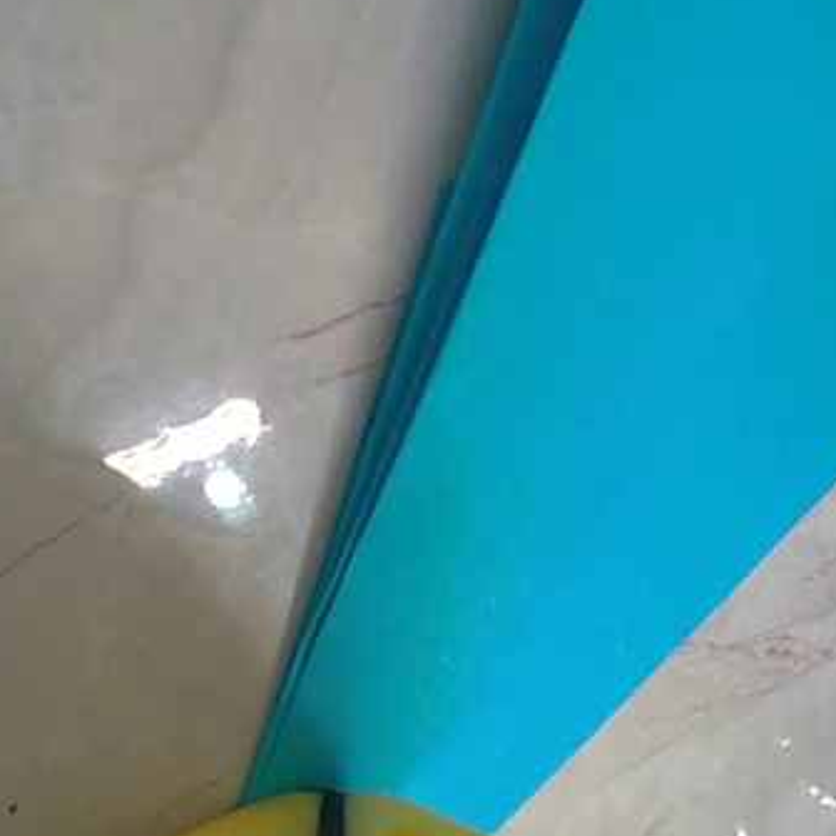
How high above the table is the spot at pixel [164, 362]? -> Its height is 0.0 cm.
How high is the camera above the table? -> The camera is at 5.8 cm.
